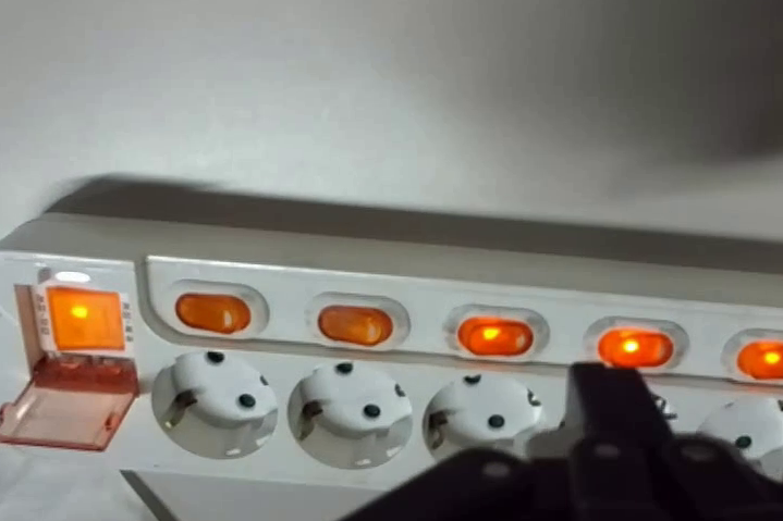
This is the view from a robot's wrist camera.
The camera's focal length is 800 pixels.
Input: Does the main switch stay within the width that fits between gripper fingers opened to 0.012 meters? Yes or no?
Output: No
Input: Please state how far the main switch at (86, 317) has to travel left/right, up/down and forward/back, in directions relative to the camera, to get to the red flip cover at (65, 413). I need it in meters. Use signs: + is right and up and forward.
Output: (-0.004, -0.029, -0.004)
